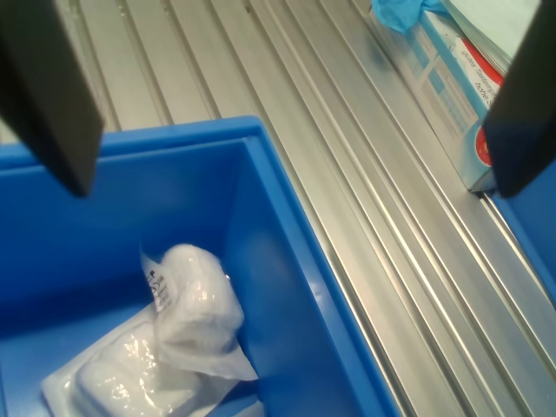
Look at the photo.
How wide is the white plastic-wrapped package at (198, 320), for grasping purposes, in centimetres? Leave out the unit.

4.6

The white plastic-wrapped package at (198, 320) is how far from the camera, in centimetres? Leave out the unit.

27.7

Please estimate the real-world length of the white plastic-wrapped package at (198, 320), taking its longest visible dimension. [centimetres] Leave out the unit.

7.2

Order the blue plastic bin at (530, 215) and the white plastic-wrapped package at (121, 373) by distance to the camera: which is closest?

white plastic-wrapped package

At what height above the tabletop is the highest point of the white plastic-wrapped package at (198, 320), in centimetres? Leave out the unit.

5.3

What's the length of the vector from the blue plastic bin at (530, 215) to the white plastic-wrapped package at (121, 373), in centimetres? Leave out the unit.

33.2

